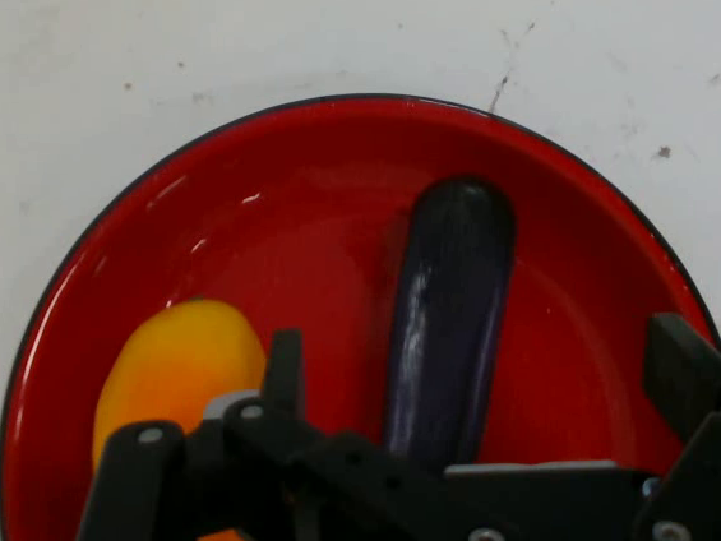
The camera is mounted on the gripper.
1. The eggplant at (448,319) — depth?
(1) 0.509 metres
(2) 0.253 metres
(2) 0.253 metres
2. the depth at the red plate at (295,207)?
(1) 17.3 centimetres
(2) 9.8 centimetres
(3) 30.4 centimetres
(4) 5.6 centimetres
(3) 30.4 centimetres
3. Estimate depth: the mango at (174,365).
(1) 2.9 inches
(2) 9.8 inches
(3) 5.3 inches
(2) 9.8 inches
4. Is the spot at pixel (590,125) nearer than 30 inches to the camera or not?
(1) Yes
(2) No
(1) Yes
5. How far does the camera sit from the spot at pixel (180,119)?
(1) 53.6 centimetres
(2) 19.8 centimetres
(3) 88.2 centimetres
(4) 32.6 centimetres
(4) 32.6 centimetres
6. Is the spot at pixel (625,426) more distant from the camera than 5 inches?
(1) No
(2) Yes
(2) Yes
